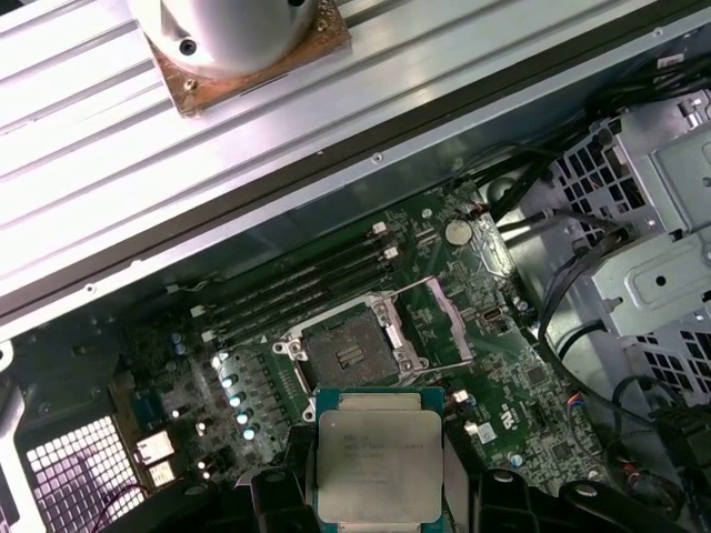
Q: Which one's nearer, point column 706, row 261 or point column 581, row 120?
a: point column 706, row 261
b: point column 581, row 120
A: a: point column 706, row 261
Q: Which one's nearer, point column 587, row 229 or the cpu cover at column 452, row 317?
a: point column 587, row 229
b: the cpu cover at column 452, row 317
A: b: the cpu cover at column 452, row 317
Q: Determine whether point column 268, row 435 is located at a distance greater than 20cm from the camera.
a: Yes
b: No
A: a: Yes
Q: What distance is point column 284, row 96 from the camera at?
a: 359.0cm
b: 78.9cm
c: 37.0cm
d: 168.3cm
A: c: 37.0cm
Q: From this vantage point, how far off is point column 174, row 128?
a: 60.2cm
b: 36.9cm
A: b: 36.9cm
Q: Distance of point column 371, row 38 from the lens?
a: 37.3cm
b: 54.2cm
A: a: 37.3cm
